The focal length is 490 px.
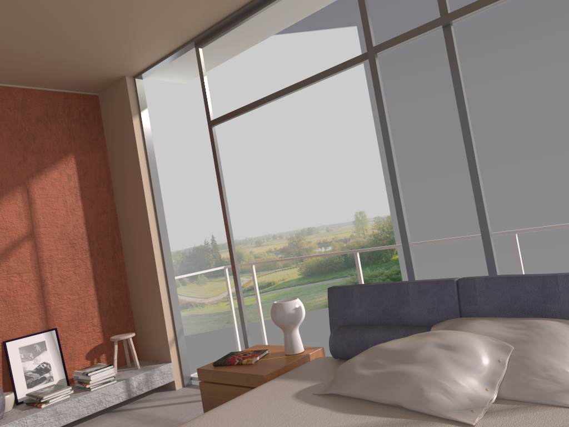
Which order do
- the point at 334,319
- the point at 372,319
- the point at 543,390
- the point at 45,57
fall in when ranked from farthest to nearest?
the point at 45,57, the point at 334,319, the point at 372,319, the point at 543,390

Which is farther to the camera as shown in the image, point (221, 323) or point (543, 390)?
point (221, 323)

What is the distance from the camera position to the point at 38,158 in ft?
15.6

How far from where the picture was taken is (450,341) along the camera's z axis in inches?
81.4

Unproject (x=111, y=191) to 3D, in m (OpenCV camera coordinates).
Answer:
(-1.85, -0.23, 5.27)

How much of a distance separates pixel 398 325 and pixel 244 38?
3.07 metres

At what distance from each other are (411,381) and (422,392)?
71mm

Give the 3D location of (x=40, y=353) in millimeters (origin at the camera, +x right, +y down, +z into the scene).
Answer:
(-2214, 1267, 4468)

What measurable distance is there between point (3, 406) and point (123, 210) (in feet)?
6.87

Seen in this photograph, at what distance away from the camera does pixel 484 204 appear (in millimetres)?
2833

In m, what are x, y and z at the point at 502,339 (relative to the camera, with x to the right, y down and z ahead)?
(0.91, 0.53, 2.06)

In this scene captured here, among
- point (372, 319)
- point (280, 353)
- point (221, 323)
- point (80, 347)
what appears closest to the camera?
point (372, 319)

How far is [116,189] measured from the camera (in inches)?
207

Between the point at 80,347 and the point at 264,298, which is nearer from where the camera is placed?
the point at 80,347

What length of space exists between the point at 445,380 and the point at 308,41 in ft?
74.4

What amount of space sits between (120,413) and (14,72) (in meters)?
3.19

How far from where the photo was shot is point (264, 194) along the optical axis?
22.1 metres

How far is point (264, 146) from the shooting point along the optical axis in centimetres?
2228

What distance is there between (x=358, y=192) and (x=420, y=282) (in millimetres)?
20348

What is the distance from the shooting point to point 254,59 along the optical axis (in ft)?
73.7

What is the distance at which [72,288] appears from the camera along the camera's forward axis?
15.8 feet

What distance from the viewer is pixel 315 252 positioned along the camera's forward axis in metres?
22.3

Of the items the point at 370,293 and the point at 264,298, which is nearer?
the point at 370,293
